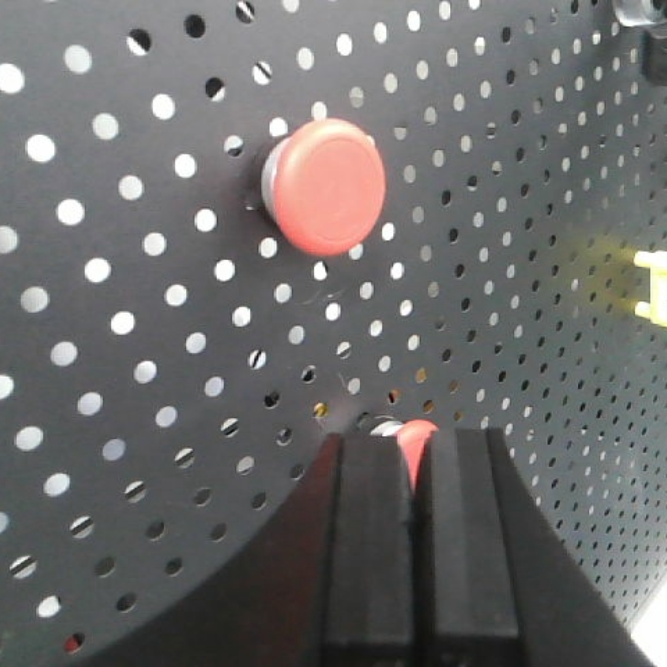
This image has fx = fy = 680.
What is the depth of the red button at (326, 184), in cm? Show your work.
Physical size ≈ 3.9 cm
Edge pixels: (291, 134), (364, 238)
Size in the image = √((364 − 291)² + (238 − 134)²) = 127 px
Depth = focal length × physical size ÷ size in the image = 680 × 3.9 ÷ 127 = 20.9 cm
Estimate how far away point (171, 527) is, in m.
0.21
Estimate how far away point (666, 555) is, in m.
0.54
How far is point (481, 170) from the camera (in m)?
0.28
